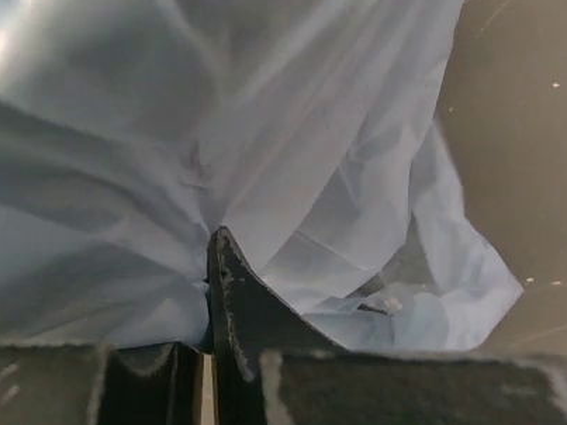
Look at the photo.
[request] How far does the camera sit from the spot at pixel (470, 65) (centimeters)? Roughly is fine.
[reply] 27cm.
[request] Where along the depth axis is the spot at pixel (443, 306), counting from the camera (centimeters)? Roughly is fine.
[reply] 25cm.
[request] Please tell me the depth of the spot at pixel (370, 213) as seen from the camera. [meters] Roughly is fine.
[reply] 0.24m.
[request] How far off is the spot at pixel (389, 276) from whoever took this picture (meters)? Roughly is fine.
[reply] 0.26m.
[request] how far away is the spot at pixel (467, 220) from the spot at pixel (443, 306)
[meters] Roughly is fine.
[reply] 0.04m.
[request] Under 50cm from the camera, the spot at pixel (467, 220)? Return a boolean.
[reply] True
